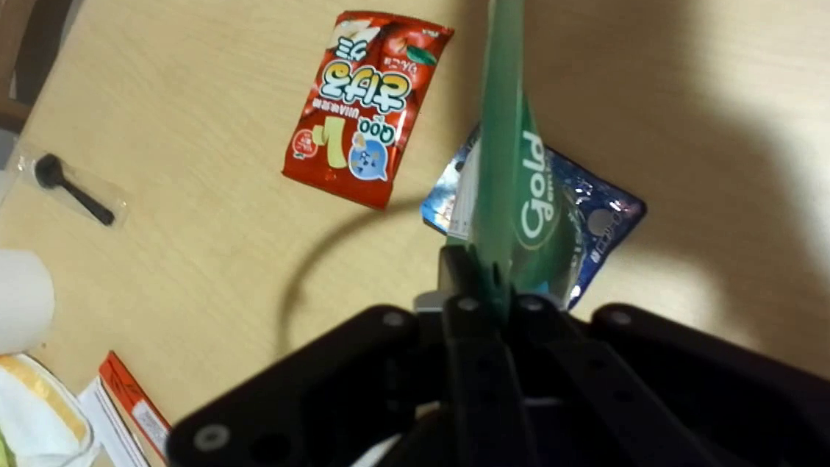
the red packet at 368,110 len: 15cm
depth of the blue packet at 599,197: 34cm
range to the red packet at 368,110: 41cm
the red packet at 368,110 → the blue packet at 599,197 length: 17cm
